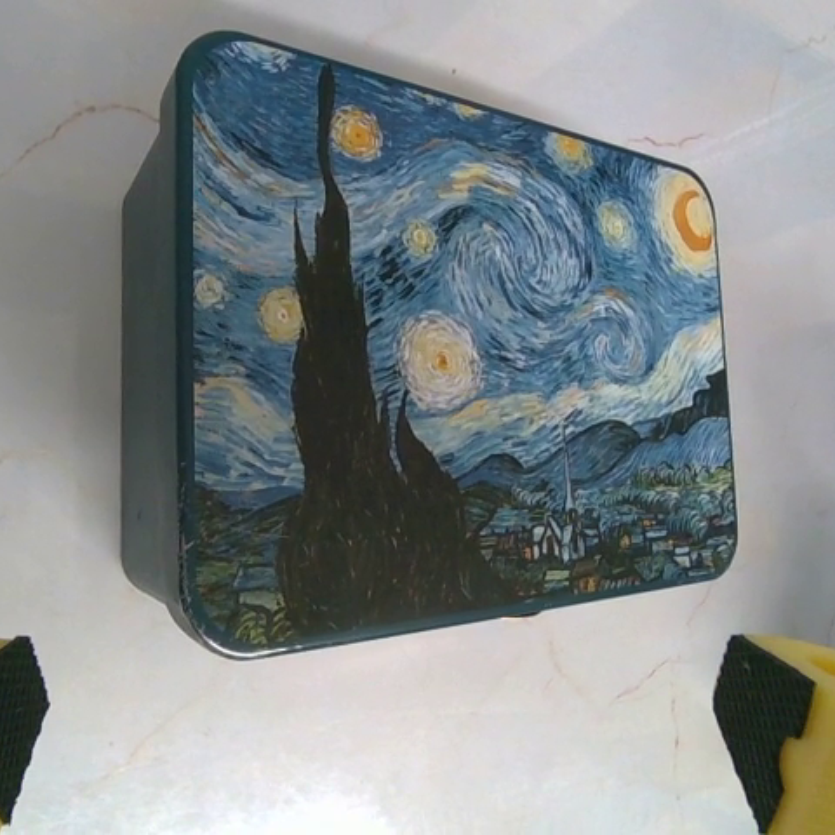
Query: Say whether the arm needs to shift left or right to align with the starry-painted dark-blue box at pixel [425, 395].
Result: Right
Query: the depth at the starry-painted dark-blue box? Measure in cm.
Result: 15.8 cm
